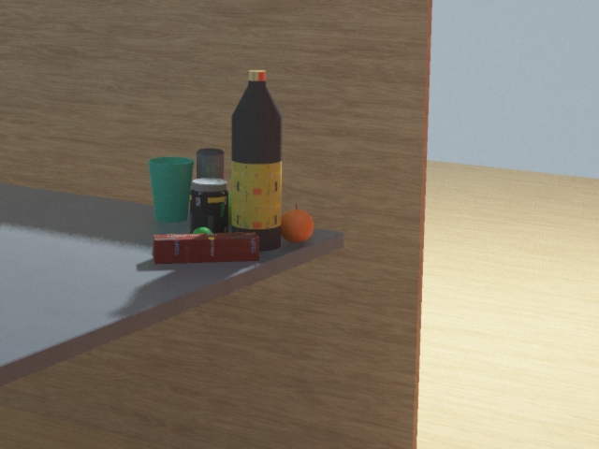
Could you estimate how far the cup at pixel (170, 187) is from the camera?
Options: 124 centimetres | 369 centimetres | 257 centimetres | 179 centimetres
257 centimetres
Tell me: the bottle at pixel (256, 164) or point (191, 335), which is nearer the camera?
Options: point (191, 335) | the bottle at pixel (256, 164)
the bottle at pixel (256, 164)
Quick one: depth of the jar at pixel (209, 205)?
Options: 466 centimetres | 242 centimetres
242 centimetres
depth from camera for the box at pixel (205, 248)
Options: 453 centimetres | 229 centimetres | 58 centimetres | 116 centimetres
229 centimetres
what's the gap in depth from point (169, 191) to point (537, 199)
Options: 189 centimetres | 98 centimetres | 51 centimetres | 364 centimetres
364 centimetres
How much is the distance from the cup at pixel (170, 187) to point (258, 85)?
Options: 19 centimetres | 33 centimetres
33 centimetres
